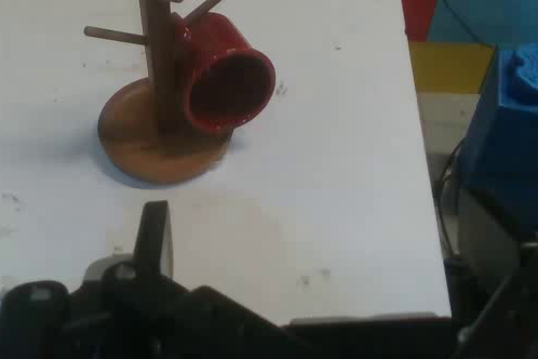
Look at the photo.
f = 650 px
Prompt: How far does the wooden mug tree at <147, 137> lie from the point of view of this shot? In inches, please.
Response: About 27.6 inches.

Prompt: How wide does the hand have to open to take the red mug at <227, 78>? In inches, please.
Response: About 3.7 inches.

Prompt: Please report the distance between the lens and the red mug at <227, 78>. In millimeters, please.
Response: About 696 millimeters.

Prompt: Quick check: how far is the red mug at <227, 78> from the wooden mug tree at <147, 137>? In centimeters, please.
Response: About 10.7 centimeters.

